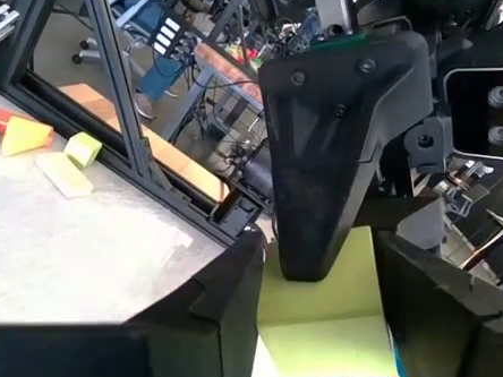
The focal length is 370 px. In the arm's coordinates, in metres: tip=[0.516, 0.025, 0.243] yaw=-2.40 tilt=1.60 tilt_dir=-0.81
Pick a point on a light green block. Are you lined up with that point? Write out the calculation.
Light green block: at (322, 327)
Spot straight below the gripper: (312, 254)
Gap right in the picture ≈ 0.007 m
Gap up in the picture ≈ -0.022 m
Picture right, in the arm's axes = (cos(yaw), sin(yaw)) = (cos(-2.40), sin(-2.40)) = (-0.737, -0.675)
Picture up, in the arm's axes = (-sin(yaw), cos(yaw)) = (0.675, -0.737)
Move = gap right × picture right + gap up × picture up = 0.007 × (-0.737, -0.675) + (-0.022) × (0.675, -0.737) = (-0.020, 0.011) m
Goal = tip + move = (0.516, 0.025) + (-0.020, 0.011) = (0.496, 0.036) m
Length of the move = √((-0.020)² + 0.011²) = 0.023 m
Lined up (within 0.02 m)? 0.023 ≥ 0.02, so no
